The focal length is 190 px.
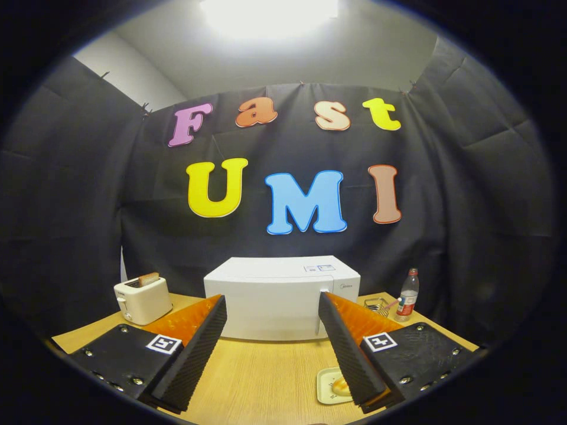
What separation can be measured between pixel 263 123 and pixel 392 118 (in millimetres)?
719

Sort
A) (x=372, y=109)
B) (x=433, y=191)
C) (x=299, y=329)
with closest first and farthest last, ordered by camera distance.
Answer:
(x=299, y=329) → (x=433, y=191) → (x=372, y=109)

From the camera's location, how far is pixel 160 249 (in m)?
0.789

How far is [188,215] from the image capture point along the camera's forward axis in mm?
810

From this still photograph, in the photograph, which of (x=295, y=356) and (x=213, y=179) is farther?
(x=213, y=179)

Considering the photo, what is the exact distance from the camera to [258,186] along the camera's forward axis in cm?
82.4

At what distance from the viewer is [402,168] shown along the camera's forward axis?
0.800 meters

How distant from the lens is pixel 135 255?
2.563 ft

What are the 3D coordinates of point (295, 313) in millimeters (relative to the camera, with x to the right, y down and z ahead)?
(34, 287, 423)

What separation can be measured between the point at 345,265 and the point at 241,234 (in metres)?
0.454

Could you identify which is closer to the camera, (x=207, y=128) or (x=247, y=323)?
(x=247, y=323)

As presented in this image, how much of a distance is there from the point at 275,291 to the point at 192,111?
1.156 metres

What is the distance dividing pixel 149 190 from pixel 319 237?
879 millimetres

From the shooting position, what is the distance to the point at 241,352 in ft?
1.216

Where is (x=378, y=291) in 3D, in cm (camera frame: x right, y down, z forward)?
(44.5, 41.0, 74.2)

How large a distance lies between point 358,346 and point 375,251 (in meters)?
0.795

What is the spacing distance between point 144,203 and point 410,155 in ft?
4.549

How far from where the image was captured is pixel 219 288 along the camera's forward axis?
41.9 cm

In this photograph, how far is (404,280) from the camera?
729mm

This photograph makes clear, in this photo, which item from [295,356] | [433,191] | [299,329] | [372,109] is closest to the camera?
[295,356]

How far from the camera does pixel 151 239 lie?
0.794 m

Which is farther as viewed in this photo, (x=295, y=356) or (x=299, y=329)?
(x=299, y=329)

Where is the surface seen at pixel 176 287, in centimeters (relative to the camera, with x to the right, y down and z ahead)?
(-51.4, 41.4, 76.4)
